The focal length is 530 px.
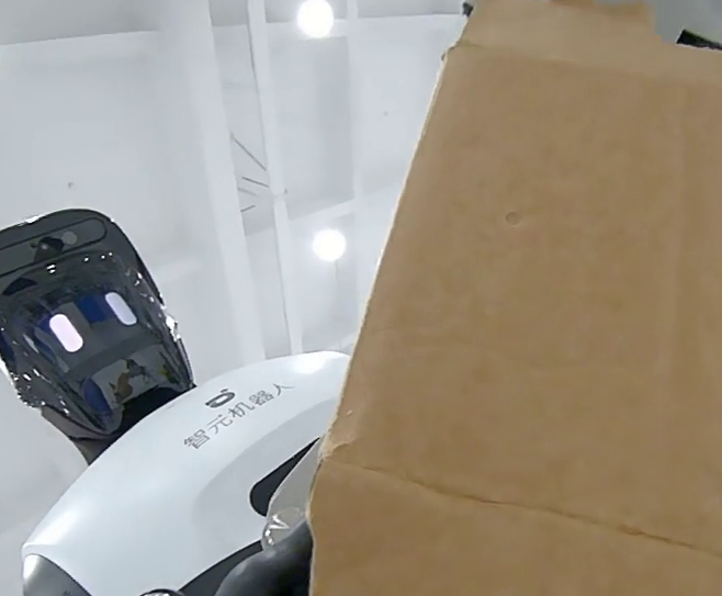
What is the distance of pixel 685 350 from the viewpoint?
64 millimetres

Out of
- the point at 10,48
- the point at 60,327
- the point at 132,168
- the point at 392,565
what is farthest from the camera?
the point at 132,168

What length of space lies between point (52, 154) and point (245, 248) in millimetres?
1131

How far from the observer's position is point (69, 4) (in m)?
2.908

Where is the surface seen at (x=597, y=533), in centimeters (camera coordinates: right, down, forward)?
(2.7, 2.7, 5.6)

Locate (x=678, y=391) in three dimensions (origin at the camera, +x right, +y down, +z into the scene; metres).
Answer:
(0.040, 0.012, 0.062)

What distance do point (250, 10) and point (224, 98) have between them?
0.498 metres

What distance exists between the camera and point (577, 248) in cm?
7.2

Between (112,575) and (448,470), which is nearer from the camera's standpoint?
(448,470)

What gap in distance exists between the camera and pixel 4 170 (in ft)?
9.877

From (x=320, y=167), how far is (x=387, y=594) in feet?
12.861

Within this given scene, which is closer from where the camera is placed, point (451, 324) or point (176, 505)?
point (451, 324)

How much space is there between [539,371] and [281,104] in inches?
147.63

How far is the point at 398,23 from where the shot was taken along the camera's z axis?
152.03 inches

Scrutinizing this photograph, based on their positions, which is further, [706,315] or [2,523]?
[2,523]

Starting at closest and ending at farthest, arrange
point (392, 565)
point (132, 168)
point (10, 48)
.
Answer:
point (392, 565)
point (10, 48)
point (132, 168)

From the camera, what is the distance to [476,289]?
7.1 centimetres

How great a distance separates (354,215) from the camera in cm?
413.2

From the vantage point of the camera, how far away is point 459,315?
0.227ft

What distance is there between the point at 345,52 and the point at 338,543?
398.6 centimetres

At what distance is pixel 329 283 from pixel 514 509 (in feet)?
13.616

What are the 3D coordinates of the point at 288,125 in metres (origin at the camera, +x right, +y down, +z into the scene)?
(-0.505, -1.108, 3.630)

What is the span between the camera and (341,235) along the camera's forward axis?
407.9 cm
